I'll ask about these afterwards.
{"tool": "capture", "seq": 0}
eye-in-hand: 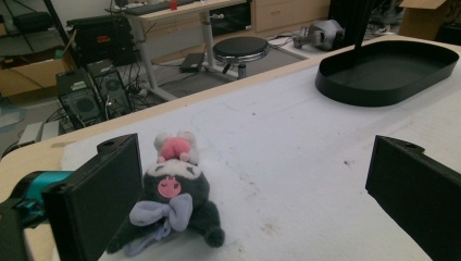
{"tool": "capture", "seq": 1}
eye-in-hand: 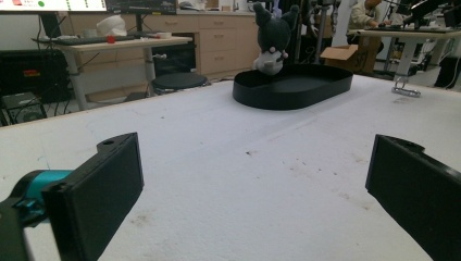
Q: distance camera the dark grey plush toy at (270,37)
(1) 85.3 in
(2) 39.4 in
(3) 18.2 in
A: 3
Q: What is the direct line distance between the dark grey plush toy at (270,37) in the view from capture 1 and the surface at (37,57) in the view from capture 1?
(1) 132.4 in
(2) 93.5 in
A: 2
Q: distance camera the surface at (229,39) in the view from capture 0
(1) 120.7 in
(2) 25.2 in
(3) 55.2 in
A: 3
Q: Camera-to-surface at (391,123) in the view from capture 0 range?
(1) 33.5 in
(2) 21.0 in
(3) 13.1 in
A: 3
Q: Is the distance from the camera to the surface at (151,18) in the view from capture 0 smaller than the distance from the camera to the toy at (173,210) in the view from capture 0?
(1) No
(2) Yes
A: 1
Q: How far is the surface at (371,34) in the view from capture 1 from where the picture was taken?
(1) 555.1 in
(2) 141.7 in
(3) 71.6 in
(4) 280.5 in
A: 3
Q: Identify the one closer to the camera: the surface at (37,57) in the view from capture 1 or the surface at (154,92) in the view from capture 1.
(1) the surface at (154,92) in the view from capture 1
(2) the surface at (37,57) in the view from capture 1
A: 1
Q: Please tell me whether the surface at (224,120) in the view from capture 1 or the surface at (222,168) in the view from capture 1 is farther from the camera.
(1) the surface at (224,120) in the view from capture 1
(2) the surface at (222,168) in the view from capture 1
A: 1
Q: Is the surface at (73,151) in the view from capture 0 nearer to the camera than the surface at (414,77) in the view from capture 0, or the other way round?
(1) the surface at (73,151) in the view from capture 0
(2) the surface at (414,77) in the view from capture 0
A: 1
